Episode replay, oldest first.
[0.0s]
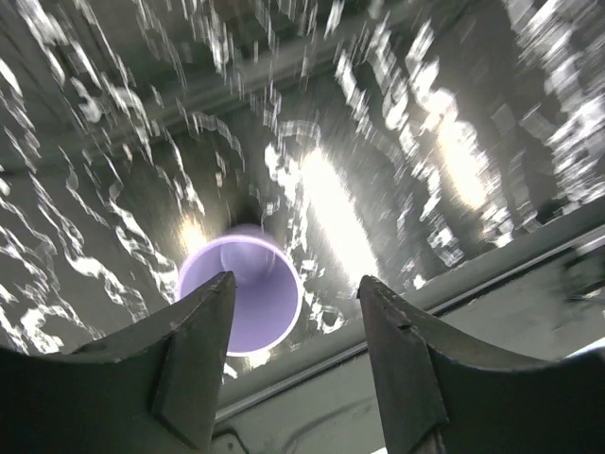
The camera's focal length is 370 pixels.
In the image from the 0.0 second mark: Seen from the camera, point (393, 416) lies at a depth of 3.9 in.
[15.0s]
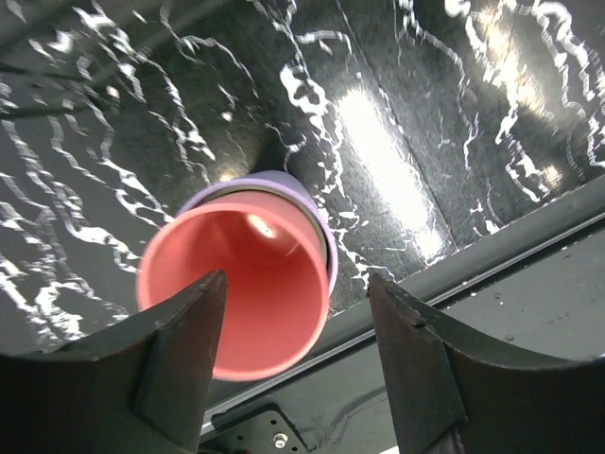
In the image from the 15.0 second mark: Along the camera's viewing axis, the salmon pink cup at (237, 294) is 8.5 in out.
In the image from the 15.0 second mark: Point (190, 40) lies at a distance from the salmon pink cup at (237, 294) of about 7.6 in.
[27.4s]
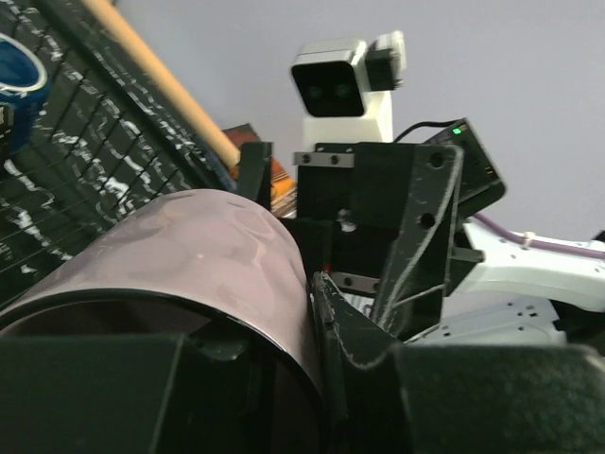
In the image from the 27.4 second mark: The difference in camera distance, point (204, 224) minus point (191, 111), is -10.0 in.
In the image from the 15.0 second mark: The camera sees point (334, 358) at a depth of 13.9 in.
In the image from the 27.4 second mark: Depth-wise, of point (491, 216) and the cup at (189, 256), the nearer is the cup at (189, 256).
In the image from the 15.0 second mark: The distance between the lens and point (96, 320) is 13.5 in.
